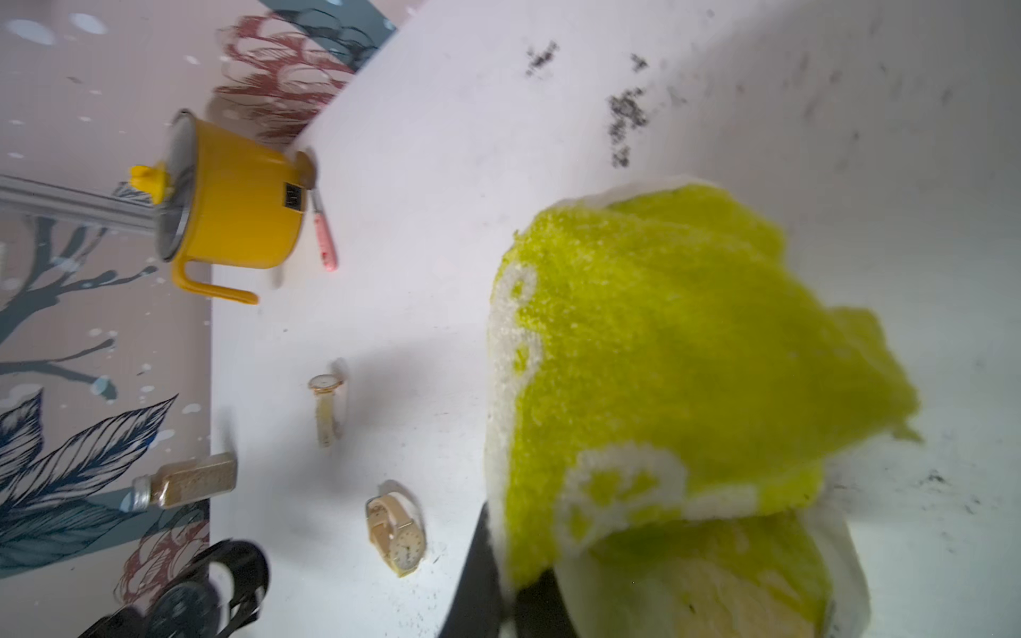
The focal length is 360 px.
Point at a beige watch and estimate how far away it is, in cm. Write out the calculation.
Location: (395, 532)
Edge pixels: (371, 499), (417, 565)
Apparent size = sqrt((417 - 371)^2 + (565 - 499)^2) = 80 px
True size: about 7.3 cm
Depth = focal length * true size / apparent size = 360 * 7.3 / 80 = 32.9 cm
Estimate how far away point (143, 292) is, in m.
0.685
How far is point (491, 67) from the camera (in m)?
0.305
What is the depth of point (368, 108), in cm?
41.5
